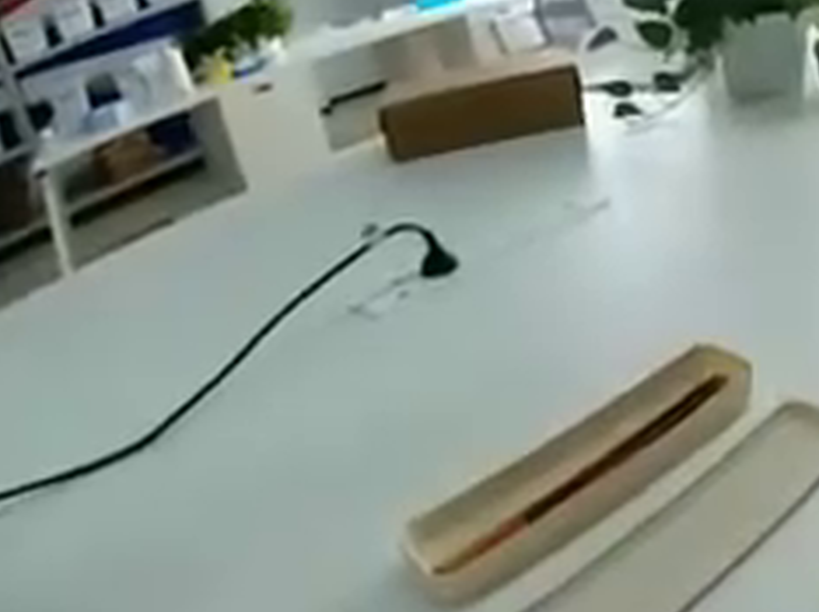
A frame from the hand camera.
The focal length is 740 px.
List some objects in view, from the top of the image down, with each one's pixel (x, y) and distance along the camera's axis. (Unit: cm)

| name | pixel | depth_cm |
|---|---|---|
| brown cardboard box | [537, 92] | 101.5 |
| open wooden box | [481, 540] | 39.4 |

